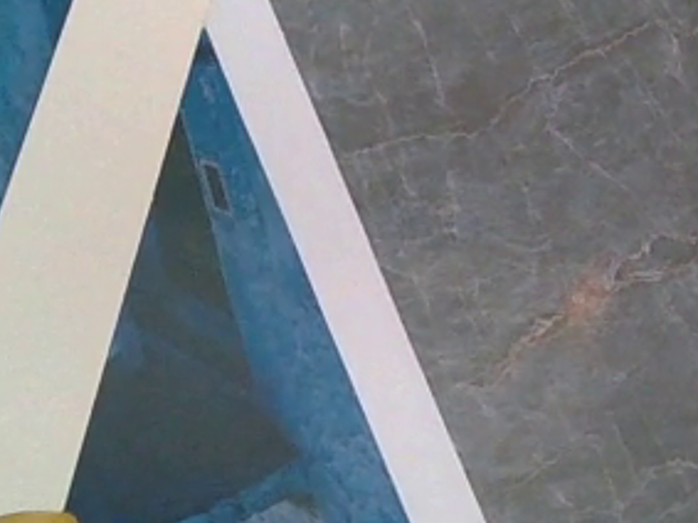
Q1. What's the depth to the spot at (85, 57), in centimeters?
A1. 20.0

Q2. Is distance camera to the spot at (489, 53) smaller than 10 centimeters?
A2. no

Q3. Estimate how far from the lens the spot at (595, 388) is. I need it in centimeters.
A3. 23.1

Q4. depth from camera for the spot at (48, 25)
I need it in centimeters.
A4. 19.8

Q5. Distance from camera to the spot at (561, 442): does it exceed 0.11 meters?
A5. yes

